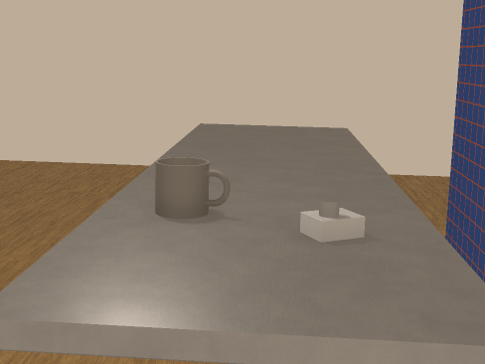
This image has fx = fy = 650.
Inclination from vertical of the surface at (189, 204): 0 deg
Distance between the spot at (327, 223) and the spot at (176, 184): 231mm
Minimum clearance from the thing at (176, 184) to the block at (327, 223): 121mm
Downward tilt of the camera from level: 11 deg
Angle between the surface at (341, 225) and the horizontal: 89 deg
